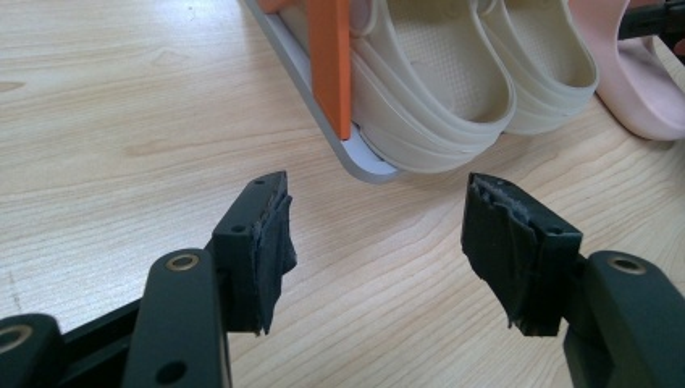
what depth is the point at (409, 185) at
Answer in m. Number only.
0.234

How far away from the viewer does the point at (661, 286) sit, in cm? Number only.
6.1

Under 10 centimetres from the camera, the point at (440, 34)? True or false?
false

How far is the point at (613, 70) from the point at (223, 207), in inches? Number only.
15.2

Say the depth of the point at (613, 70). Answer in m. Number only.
0.341

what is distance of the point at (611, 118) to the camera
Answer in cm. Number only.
35.0

